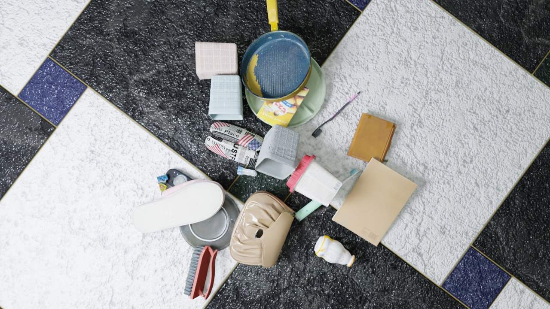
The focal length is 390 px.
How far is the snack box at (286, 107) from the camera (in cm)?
109.4
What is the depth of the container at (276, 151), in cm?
105.6
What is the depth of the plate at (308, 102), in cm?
112.5
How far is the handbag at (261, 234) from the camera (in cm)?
107.9
